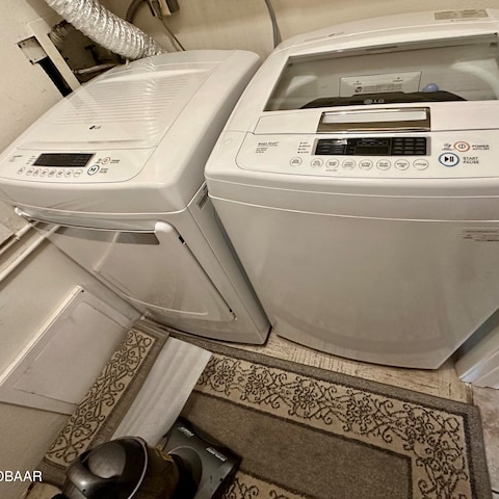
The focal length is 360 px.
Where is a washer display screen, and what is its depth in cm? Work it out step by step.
Position in the image: (372, 147)
Opposite edges: (316, 147), (426, 146)
Apparent span = √((426 - 316)² + (147 - 146)²) = 110 px
True span ≈ 20.4 cm
Depth = focal length × true span / apparent span = 360 × 20.4 / 110 = 66.8 cm
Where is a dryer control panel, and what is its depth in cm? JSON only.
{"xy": [73, 165], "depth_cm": 82.5}
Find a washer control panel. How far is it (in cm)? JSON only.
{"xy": [398, 155], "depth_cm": 64.5}
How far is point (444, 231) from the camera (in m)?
0.659
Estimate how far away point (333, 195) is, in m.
0.661
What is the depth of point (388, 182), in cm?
61.7
